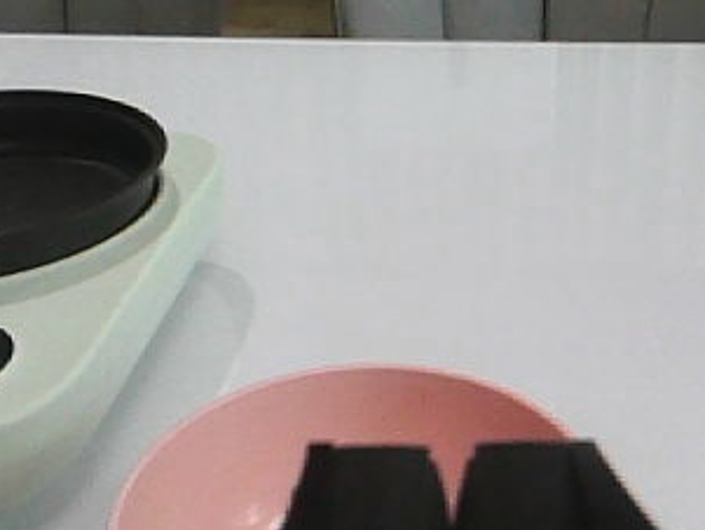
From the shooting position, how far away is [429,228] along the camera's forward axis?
23.86 inches

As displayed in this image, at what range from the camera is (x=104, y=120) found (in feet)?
1.79

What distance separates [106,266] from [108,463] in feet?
0.24

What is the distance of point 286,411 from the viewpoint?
372mm

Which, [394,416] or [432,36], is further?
[432,36]

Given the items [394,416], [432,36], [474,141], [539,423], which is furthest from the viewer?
[432,36]

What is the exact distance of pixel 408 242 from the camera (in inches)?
23.32

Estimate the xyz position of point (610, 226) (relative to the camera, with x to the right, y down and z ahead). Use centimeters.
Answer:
(13.7, -2.0, 60.5)

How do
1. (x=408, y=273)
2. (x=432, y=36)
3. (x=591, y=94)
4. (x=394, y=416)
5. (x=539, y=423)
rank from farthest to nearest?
(x=432, y=36), (x=591, y=94), (x=408, y=273), (x=394, y=416), (x=539, y=423)

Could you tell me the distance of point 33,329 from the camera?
0.41 m

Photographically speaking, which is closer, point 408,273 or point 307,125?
point 408,273

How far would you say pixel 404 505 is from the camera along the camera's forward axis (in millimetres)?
99

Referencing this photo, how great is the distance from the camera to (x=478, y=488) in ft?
0.34

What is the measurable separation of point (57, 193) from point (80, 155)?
0.129 feet

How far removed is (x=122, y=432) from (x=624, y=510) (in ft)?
1.22

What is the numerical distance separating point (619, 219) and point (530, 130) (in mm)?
141

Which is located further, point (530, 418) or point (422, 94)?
point (422, 94)

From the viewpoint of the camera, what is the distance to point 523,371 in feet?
1.59

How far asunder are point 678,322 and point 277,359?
180 millimetres

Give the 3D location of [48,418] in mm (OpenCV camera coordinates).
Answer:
(-94, 47, 370)

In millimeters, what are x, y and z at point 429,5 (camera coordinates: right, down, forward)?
(88, -296, 1305)

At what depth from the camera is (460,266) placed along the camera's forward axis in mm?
568

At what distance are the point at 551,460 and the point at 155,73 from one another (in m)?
0.77
